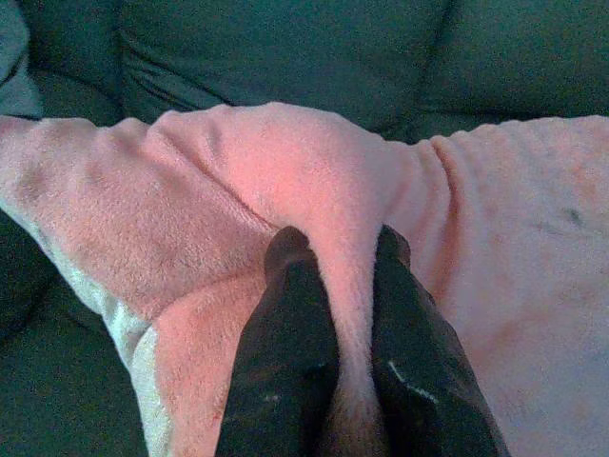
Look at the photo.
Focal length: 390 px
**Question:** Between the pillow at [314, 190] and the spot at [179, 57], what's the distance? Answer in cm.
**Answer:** 51.4

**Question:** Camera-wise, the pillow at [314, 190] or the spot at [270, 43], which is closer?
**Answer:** pillow at [314, 190]

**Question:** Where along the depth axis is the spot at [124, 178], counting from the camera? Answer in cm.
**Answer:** 11.7

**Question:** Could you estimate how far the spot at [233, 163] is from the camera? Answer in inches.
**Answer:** 4.6

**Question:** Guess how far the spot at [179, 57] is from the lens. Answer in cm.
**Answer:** 51.8

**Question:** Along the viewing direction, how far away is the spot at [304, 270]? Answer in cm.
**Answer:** 7.0

